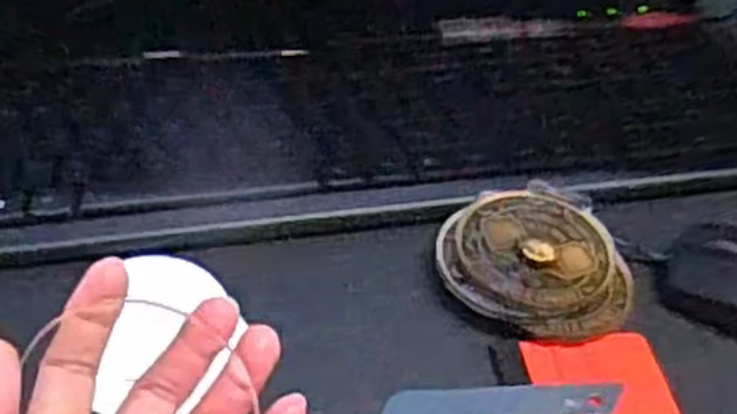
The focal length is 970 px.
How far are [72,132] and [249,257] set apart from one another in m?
0.12

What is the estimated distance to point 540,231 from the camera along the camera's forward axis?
47.0 cm

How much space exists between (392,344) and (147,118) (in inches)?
7.23

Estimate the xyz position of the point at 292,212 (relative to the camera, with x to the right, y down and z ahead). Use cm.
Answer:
(-3.8, 0.3, 48.2)

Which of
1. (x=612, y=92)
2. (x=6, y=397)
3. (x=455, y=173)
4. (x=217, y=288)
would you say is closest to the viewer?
(x=6, y=397)

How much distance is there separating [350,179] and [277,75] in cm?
8.1

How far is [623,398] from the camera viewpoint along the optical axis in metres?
0.41

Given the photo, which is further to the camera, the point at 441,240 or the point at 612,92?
the point at 612,92

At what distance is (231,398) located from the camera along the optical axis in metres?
0.32

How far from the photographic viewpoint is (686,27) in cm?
60.0

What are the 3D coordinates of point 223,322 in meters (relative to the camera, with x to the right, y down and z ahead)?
(-0.049, 0.039, 0.323)

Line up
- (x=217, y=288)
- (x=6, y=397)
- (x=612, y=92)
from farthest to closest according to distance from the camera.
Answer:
(x=612, y=92), (x=217, y=288), (x=6, y=397)

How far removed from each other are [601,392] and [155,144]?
25.3 cm

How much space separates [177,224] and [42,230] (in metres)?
0.06

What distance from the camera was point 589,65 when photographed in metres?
0.57

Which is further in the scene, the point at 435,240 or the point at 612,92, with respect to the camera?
the point at 612,92

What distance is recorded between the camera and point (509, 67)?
0.56 meters

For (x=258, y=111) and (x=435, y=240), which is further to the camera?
(x=258, y=111)

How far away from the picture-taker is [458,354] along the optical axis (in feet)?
1.42

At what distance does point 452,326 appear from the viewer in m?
0.44

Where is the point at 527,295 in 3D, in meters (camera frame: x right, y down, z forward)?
(0.072, 0.040, 0.444)

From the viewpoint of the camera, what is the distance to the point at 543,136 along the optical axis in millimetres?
523

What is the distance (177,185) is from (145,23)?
10.7 centimetres
